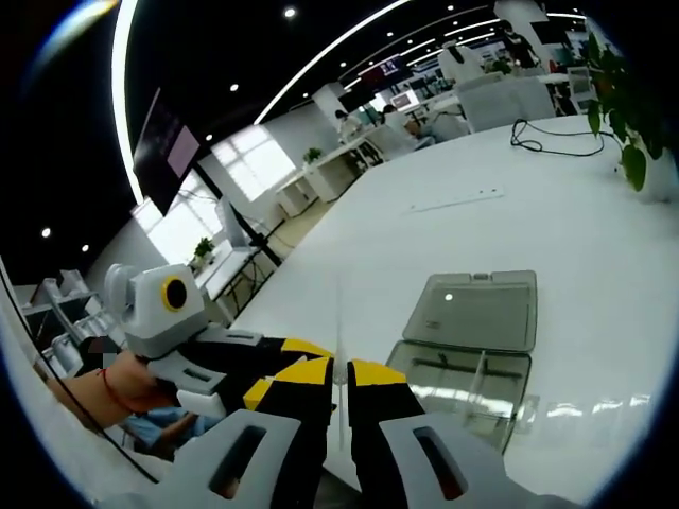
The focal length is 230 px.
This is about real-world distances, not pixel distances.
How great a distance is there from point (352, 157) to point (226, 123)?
3.055 m

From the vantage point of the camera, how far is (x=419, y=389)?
0.225 meters

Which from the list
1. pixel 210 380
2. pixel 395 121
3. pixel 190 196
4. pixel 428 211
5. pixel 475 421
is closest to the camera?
pixel 210 380

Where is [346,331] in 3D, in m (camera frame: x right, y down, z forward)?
(0.011, 0.125, 0.379)

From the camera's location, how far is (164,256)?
3567 mm

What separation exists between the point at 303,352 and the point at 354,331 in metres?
0.222

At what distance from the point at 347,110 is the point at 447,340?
4.073 meters

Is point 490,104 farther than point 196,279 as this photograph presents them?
No

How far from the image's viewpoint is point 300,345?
0.164 meters

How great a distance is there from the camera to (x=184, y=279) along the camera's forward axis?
0.147m

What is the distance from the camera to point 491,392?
166 mm

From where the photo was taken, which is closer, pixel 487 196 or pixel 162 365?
pixel 162 365

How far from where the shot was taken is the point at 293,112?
5.380m

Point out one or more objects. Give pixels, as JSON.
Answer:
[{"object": "clear divider", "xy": [337, 314]}]

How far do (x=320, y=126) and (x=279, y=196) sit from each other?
291.1 centimetres

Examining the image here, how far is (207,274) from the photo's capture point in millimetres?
2034

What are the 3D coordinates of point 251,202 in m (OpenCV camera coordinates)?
(-2.025, -1.329, 4.775)

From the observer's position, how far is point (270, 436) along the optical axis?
46 millimetres
